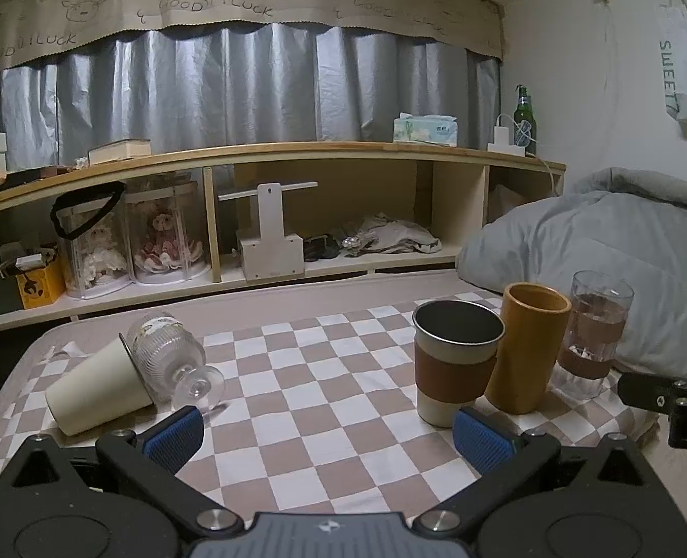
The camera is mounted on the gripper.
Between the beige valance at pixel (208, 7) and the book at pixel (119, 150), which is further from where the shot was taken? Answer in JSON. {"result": "beige valance"}
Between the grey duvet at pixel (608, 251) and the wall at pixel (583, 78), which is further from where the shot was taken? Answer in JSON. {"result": "wall"}
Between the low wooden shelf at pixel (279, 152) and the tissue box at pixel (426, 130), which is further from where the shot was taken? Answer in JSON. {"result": "tissue box"}
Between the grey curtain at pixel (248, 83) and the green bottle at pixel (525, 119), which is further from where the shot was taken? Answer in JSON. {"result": "green bottle"}
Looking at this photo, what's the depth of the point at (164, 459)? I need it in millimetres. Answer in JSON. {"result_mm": 100}
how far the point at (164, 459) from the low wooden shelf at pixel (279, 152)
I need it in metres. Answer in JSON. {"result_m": 0.727}
